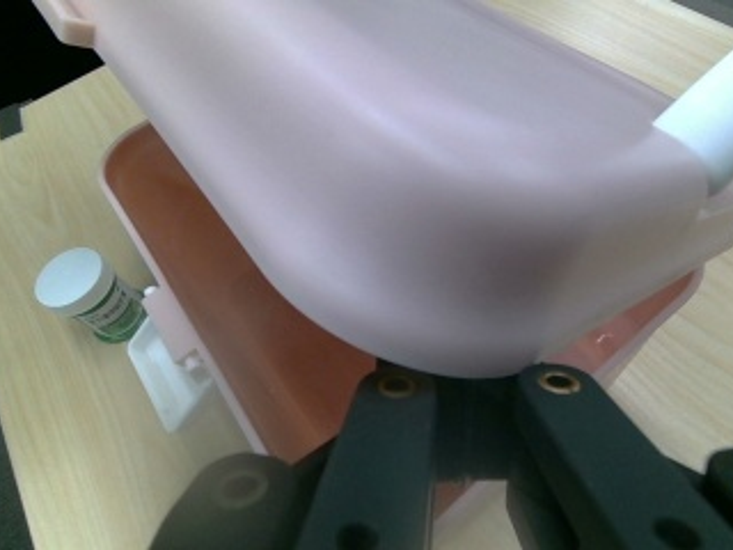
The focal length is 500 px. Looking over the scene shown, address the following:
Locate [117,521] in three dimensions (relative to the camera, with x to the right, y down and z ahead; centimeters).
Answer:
(-13.3, 13.2, 27.6)

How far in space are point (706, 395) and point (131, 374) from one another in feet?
1.09

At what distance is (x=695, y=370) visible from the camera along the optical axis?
25.6 centimetres

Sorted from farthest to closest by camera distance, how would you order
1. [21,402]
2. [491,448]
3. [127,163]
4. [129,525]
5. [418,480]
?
[21,402] → [129,525] → [127,163] → [491,448] → [418,480]

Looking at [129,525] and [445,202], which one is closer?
[445,202]

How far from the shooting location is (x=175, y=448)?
0.953 feet

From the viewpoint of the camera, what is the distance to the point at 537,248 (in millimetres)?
64

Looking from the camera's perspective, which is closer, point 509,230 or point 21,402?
point 509,230

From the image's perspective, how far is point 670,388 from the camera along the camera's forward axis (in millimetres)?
255

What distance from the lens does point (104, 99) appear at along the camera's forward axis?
0.48m

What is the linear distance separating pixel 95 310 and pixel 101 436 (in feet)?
0.24

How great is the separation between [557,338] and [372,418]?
0.116 ft

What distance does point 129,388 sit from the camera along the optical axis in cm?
31.6

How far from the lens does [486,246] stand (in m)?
0.06

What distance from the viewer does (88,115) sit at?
0.47 metres

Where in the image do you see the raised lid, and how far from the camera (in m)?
[399, 182], 0.064 m

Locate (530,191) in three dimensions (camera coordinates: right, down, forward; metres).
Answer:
(0.021, -0.011, 0.061)

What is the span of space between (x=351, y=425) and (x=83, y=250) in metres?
0.30
